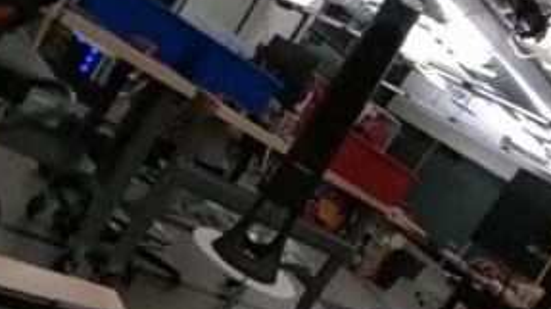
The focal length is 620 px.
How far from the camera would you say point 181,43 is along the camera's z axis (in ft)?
9.022

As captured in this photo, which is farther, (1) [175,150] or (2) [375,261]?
(2) [375,261]

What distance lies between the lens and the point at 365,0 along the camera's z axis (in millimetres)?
5318

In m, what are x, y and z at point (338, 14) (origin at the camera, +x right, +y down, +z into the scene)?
(0.528, -1.144, 5.320)

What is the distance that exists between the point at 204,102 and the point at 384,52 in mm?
956

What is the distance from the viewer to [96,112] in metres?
3.189

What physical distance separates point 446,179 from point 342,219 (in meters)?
1.717

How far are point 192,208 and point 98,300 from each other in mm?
2043

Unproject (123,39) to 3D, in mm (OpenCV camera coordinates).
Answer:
(-618, -463, 2633)

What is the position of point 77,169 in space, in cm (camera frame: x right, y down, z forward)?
(-92.8, 7.7, 296.8)

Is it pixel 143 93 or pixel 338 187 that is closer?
pixel 143 93

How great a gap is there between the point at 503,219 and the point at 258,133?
118.6 cm

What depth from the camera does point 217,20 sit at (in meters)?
5.388

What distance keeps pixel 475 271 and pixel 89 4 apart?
79.05 inches

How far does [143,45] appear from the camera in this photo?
2.680 meters

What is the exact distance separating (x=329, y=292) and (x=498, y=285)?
2.178m

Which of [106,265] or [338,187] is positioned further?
[338,187]

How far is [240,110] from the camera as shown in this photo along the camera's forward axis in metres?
2.875

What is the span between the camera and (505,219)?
2808 millimetres

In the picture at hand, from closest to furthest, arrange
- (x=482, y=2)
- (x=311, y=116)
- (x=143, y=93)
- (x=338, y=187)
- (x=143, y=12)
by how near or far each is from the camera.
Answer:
1. (x=311, y=116)
2. (x=143, y=12)
3. (x=143, y=93)
4. (x=338, y=187)
5. (x=482, y=2)

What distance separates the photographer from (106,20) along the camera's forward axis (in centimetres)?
258.4

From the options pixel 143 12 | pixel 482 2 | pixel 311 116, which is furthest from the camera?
pixel 482 2

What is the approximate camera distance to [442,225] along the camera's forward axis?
484.5 cm
